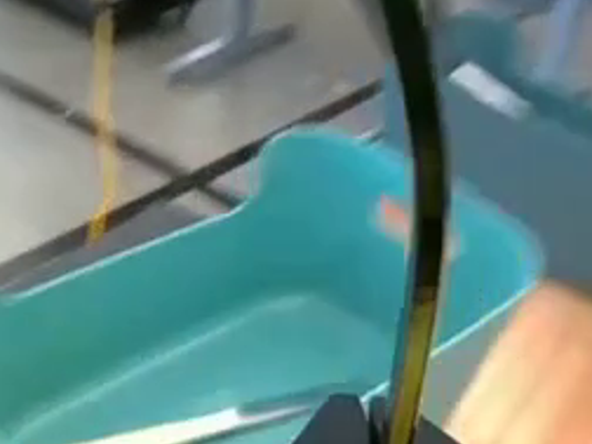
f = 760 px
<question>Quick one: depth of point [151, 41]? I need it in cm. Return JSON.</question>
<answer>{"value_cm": 313.4}</answer>
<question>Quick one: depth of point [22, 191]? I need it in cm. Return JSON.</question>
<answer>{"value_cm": 213.3}</answer>
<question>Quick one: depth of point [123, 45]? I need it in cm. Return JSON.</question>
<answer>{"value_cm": 307.6}</answer>
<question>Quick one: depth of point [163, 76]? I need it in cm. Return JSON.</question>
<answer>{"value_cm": 287.8}</answer>
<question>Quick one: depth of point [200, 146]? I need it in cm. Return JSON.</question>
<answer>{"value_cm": 247.5}</answer>
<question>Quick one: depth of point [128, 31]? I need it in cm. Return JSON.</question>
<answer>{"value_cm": 316.3}</answer>
